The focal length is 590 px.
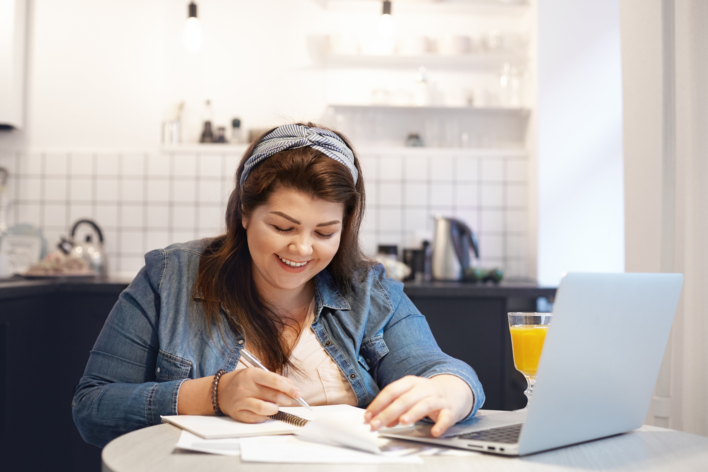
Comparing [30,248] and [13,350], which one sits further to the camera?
[30,248]

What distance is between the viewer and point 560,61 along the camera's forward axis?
296 centimetres

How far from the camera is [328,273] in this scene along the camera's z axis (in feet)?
4.33

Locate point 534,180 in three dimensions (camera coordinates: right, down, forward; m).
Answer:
(0.91, -0.28, 2.99)

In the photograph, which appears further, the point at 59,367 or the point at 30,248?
the point at 30,248

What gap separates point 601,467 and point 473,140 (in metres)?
2.62

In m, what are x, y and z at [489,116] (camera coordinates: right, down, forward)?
(0.73, -0.65, 3.19)

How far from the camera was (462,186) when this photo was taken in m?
3.11

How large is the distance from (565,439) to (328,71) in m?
2.67

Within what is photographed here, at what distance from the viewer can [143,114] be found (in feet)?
10.0

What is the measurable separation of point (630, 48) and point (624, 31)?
69 millimetres

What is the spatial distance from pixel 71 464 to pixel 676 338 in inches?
88.7

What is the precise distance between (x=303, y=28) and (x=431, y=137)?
2.95ft

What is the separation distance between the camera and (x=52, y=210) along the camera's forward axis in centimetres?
303

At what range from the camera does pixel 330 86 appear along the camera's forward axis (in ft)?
10.3

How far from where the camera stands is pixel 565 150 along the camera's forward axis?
296cm

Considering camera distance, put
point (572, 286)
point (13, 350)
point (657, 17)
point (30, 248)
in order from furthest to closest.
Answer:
point (30, 248) → point (13, 350) → point (657, 17) → point (572, 286)

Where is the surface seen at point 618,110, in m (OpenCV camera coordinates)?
(1.32, -0.63, 2.97)

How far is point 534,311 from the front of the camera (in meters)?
2.74

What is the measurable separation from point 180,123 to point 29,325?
1.28 meters

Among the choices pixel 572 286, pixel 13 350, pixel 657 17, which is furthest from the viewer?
pixel 13 350

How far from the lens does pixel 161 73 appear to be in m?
3.07
